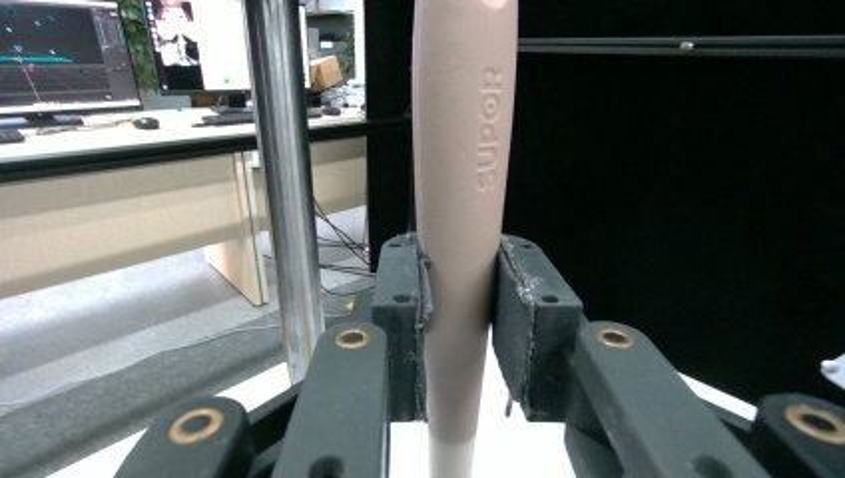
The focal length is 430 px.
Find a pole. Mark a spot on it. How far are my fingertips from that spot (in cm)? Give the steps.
Where the fingertips would meet: at (458, 268), depth ≈ 11.4 cm
Pole: at (283, 180), depth ≈ 16.2 cm
Ahead = object depth − fingertip depth = 16.2 − 11.4 = 4.8 cm
Right of the fingertips ≈ -6.1 cm
Down from the fingertips ≈ -3.0 cm
Total distance = √(ahead² + right² + down²) = √(4.8² + (-6.1)² + (-3.0)²) = 8.3 cm
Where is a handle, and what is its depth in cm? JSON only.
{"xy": [459, 180], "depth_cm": 8.6}
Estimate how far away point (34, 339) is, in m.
1.601
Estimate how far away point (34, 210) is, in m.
1.229
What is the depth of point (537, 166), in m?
1.307
